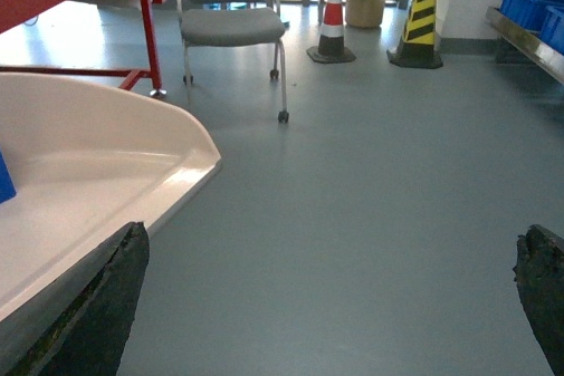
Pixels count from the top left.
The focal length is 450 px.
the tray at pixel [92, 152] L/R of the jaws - Left
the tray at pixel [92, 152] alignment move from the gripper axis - Left: 5 inches and down: 3 inches
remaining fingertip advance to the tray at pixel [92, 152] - 7 inches
